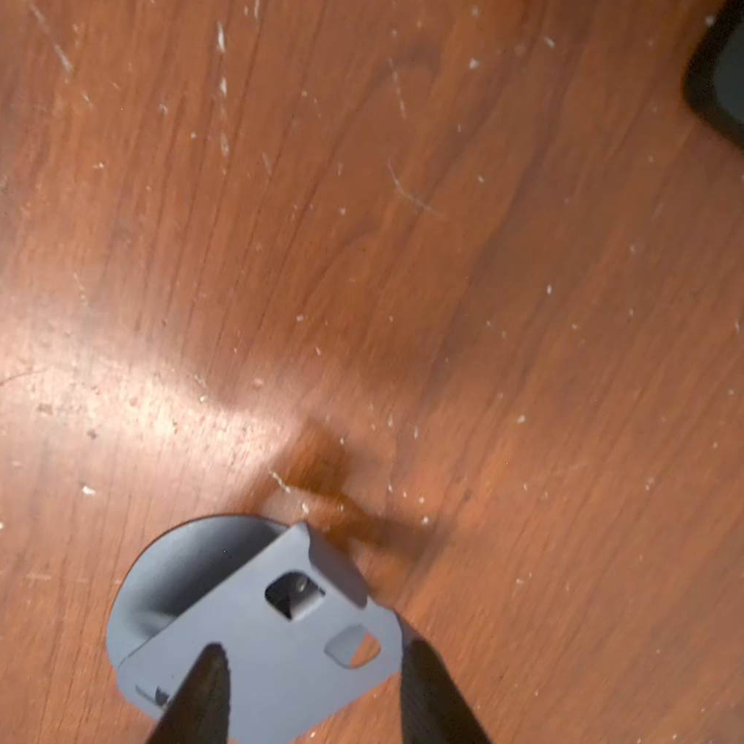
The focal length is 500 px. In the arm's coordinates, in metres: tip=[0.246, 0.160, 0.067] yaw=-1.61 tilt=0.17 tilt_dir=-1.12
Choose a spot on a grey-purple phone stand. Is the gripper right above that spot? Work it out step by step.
Grey-purple phone stand: pixel (249, 584)
Where the gripper would land: (302, 543)
Error right in the picture ≈ -0.015 m
Error up in the picture ≈ -0.012 m
Picture right, in the arm's axes = (cos(yaw), sin(yaw)) = (cos(-1.61), sin(-1.61)) = (-0.039, -0.999)
Picture up, in the arm's axes = (-sin(yaw), cos(yaw)) = (0.999, -0.039)
Move = error right · picture right + error up · picture up = -0.015 · (-0.039, -0.999) + (-0.012) · (0.999, -0.039) = (-0.011, 0.015) m
New position = tip + move = (0.246, 0.160) + (-0.011, 0.015) = (0.235, 0.175) m
Distance to move = √((-0.011)² + 0.015²) = 0.019 m
Lined up (within 0.02 m)? 0.019 < 0.02, so yes
